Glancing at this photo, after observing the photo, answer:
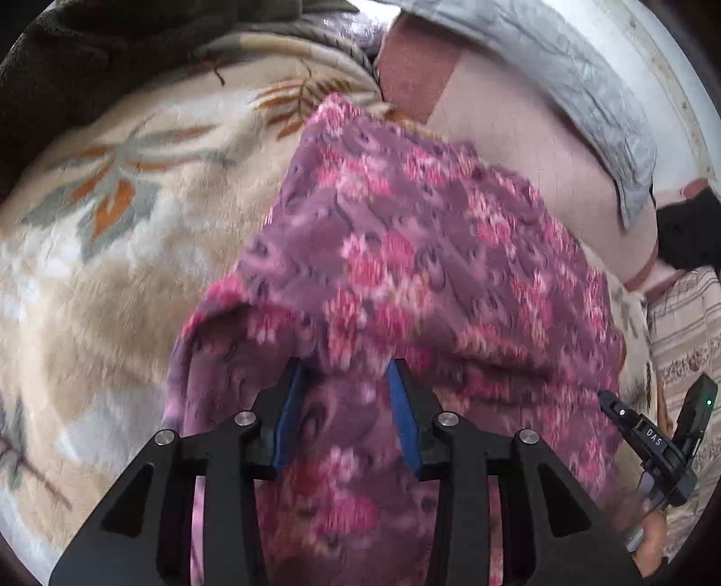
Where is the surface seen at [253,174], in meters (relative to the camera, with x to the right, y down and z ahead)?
(-0.059, -0.076, 0.155)

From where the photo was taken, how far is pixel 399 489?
0.341 ft

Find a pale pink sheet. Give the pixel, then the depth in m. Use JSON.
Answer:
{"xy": [518, 149], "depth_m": 0.311}

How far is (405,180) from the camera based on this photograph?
187 millimetres

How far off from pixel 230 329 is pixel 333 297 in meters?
0.044

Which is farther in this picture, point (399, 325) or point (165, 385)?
point (399, 325)

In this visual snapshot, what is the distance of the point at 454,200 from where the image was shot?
0.198m

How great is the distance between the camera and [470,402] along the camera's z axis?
0.430 ft

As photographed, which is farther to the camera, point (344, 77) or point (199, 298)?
point (344, 77)

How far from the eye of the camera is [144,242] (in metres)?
0.103

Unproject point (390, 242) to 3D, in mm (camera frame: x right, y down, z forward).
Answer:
(22, -28, 143)

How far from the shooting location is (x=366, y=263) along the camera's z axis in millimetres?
131

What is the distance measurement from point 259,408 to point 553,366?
0.200 meters

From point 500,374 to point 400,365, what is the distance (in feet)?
0.259

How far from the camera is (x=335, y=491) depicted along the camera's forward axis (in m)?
0.098

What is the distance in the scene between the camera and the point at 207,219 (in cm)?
12.7

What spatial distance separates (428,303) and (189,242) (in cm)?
12.0

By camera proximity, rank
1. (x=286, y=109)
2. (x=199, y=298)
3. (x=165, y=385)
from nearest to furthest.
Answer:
(x=165, y=385), (x=199, y=298), (x=286, y=109)

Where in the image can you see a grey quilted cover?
[586, 99]
